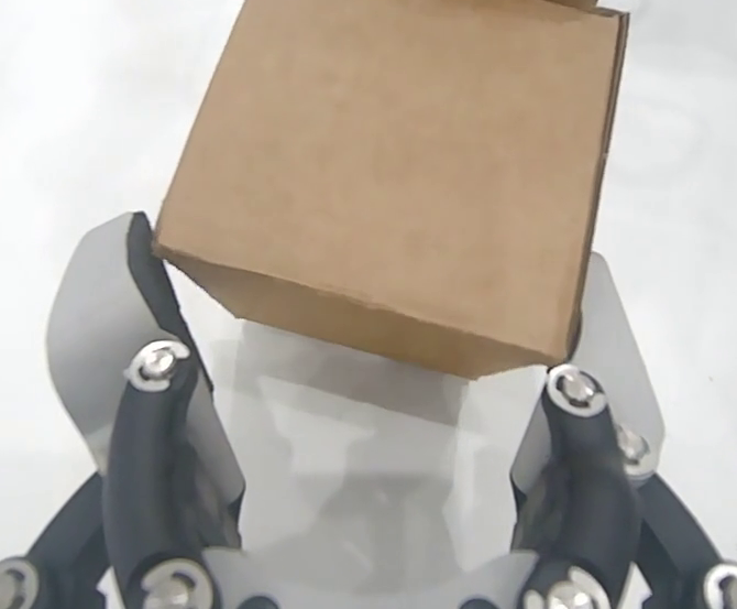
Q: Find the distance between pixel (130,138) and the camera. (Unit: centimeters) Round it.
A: 22 centimeters.
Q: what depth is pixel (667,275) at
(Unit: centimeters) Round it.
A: 19 centimeters.
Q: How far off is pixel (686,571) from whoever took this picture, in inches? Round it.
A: 3 inches.
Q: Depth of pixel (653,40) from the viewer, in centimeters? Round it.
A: 26 centimeters.
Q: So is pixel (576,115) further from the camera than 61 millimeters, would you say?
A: Yes.
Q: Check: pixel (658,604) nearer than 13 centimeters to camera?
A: Yes.
